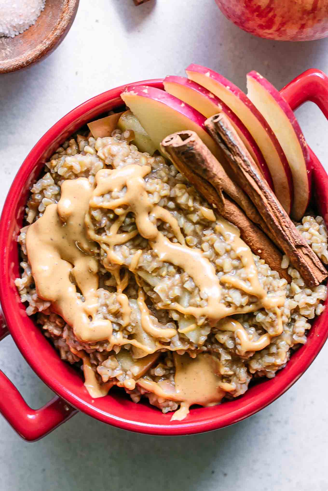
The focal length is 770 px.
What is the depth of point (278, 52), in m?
0.340
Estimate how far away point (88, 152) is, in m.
0.290
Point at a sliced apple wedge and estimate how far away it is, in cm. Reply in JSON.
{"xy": [252, 126], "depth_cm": 28.4}
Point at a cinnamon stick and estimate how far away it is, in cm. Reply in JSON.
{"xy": [222, 193], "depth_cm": 28.4}
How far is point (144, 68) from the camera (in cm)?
33.6
